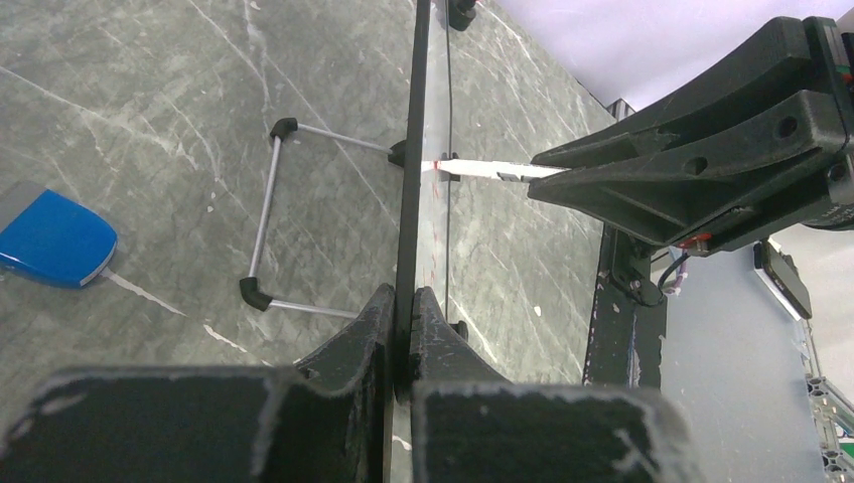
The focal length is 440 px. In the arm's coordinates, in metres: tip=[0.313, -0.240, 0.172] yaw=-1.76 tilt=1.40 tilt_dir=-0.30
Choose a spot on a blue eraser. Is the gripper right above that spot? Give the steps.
Blue eraser: pixel (57, 238)
Going straight down, the gripper lands at: (279, 374)
Offset right in the image ~ -0.130 m
Offset up in the image ~ 0.051 m
Image right, in the arm's axes = (cos(yaw), sin(yaw)) = (cos(-1.76), sin(-1.76)) = (-0.188, -0.982)
Image up, in the arm's axes = (-sin(yaw), cos(yaw)) = (0.982, -0.188)
Move = offset right * image right + offset up * image up = -0.130 * (-0.188, -0.982) + 0.051 * (0.982, -0.188) = (0.075, 0.118) m
Goal = tip + move = (0.313, -0.240) + (0.075, 0.118) = (0.388, -0.122) m
Length of the move = sqrt(0.075**2 + 0.118**2) = 0.140 m
Lined up (within 0.02 m)? 0.140 >= 0.02, so no
